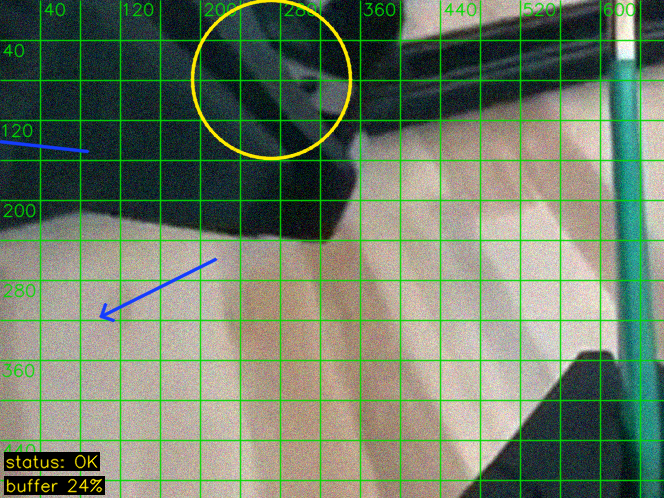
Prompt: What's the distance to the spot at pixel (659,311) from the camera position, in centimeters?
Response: 38.9 cm

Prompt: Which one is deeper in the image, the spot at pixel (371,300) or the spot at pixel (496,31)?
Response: The spot at pixel (496,31)

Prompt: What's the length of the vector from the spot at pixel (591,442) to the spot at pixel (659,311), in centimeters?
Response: 33.9 cm

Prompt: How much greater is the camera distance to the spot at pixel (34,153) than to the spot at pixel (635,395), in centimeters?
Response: 3.2 cm

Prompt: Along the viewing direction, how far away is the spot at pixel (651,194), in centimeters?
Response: 45.4 cm

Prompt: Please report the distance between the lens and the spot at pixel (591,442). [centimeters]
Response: 7.6 cm

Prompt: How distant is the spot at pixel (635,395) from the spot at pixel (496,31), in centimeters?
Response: 53.9 cm

